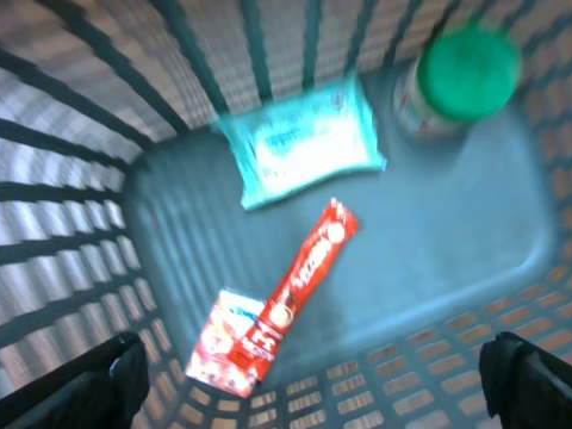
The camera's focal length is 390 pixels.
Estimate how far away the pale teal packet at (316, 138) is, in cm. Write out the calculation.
Actual span ~ 11.7 cm
Endpoints: (237, 164), (374, 120)
Span in pixels = sqrt((374 - 237)**2 + (164 - 120)**2) = 144 px
Depth = focal length * actual span / span in pixels = 390 * 11.7 / 144 = 31.7 cm
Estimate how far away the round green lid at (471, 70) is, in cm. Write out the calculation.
Actual span ~ 7.0 cm
Endpoints: (434, 108), (505, 36)
Span in pixels = sqrt((505 - 434)**2 + (108 - 36)**2) = 101 px
Depth = focal length * actual span / span in pixels = 390 * 7.0 / 101 = 27.0 cm
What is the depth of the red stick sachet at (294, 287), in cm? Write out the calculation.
Actual span ~ 15.5 cm
Endpoints: (244, 368), (345, 208)
Span in pixels = sqrt((345 - 244)**2 + (368 - 208)**2) = 189 px
Depth = focal length * actual span / span in pixels = 390 * 15.5 / 189 = 32.0 cm
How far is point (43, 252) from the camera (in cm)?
21.2
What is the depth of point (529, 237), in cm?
35.6
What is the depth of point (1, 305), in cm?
17.5
